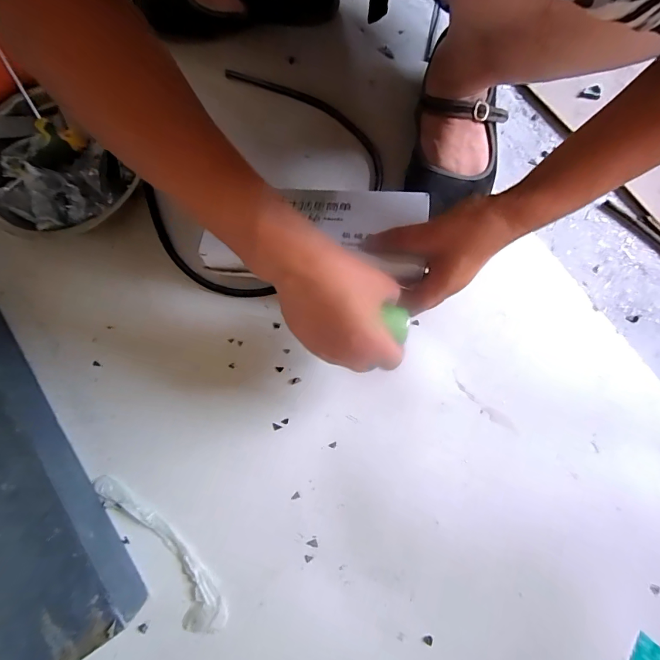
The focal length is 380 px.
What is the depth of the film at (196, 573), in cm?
36.7
